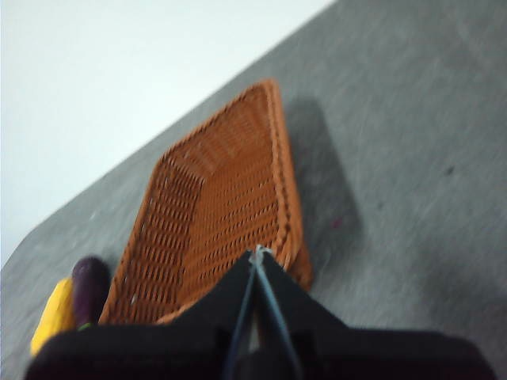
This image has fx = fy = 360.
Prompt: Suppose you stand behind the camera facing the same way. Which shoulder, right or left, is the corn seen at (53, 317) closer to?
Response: Left.

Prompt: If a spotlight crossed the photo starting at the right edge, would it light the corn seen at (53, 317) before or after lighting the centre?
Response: After.

